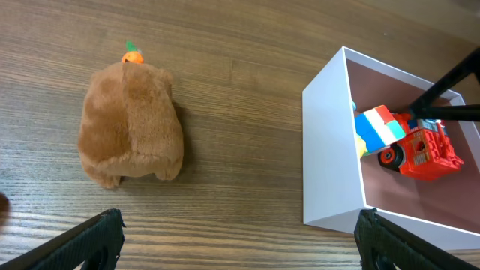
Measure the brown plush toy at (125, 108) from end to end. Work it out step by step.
Physical size ≈ 9.2 cm
Edges: (119, 62), (135, 176)
Apparent size = √((135 − 119)² + (176 − 62)²) = 115 px
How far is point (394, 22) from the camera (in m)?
0.567
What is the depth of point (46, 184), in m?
0.205
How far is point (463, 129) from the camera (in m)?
0.303
